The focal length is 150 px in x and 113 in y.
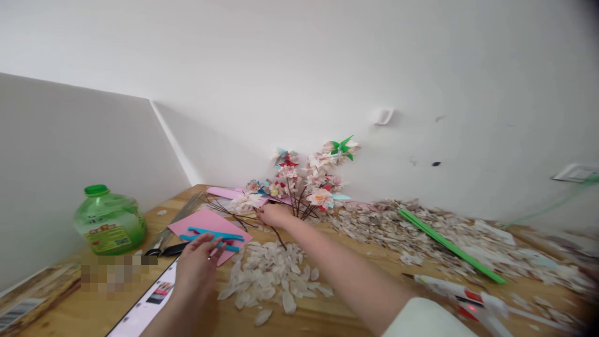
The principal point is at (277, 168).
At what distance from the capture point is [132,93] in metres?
0.656

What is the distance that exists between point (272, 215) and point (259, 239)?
0.439 ft

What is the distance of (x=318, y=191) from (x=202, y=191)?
18.19 inches

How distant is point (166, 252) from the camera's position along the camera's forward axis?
0.331 meters

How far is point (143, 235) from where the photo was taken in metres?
0.356

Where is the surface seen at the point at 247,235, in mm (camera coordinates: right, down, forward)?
(-81, 242, 402)

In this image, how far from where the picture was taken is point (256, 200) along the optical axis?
0.403 metres

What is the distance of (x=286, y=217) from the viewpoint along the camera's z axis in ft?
1.044

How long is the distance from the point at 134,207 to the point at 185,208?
0.572 feet

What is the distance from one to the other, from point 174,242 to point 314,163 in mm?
433

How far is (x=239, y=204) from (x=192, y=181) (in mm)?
390

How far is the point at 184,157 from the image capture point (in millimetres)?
622

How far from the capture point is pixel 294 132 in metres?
1.377

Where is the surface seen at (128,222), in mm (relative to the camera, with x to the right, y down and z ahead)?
(-313, 151, 311)

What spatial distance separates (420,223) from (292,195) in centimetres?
42.0

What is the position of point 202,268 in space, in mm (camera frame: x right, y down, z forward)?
(-110, 194, 216)

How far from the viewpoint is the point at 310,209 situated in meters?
0.457

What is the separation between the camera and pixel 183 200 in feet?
1.771
